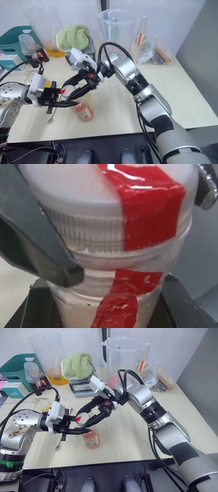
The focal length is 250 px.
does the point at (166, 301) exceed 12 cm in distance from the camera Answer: no
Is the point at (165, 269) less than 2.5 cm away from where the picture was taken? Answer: no
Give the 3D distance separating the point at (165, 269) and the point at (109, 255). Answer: 1.5 cm
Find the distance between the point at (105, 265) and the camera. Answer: 5.3 cm
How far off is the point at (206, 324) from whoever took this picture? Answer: 6.3 cm
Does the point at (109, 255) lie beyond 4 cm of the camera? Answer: yes
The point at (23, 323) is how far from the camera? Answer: 5.9 cm
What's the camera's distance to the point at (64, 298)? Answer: 6.0 cm
